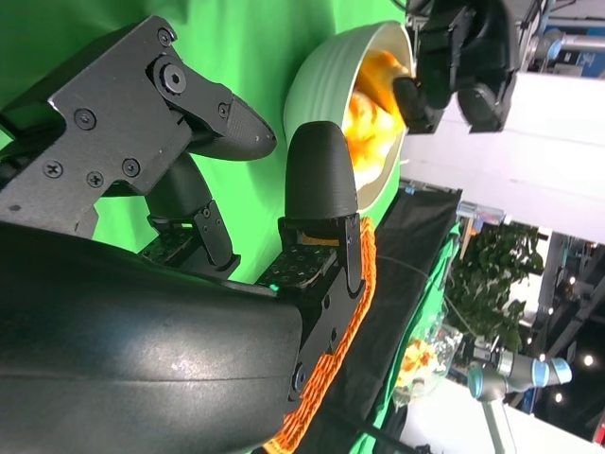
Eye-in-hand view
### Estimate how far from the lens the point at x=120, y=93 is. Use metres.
It's about 0.092 metres away.

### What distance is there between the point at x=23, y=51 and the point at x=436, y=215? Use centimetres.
Just about 123.6 centimetres.

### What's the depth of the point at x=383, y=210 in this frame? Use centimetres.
Approximately 82.4 centimetres.

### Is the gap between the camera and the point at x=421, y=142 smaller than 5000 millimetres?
Yep

